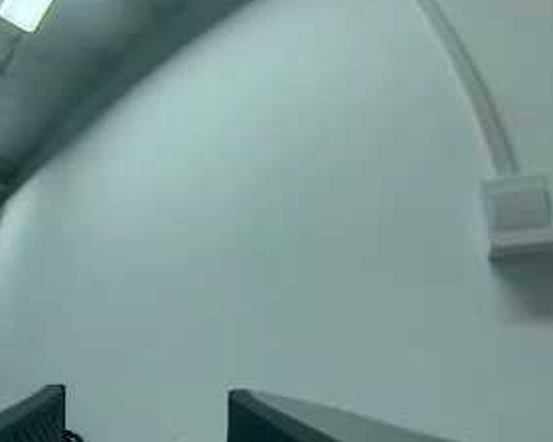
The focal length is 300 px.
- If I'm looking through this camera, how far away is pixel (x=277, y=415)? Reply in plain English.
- The z-distance from the camera to pixel (x=277, y=415) is 7.2 centimeters.
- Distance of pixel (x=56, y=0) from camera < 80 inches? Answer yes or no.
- Yes
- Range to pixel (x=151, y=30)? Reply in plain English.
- From where the picture was taken, pixel (x=151, y=30) is about 128.0 centimeters away.
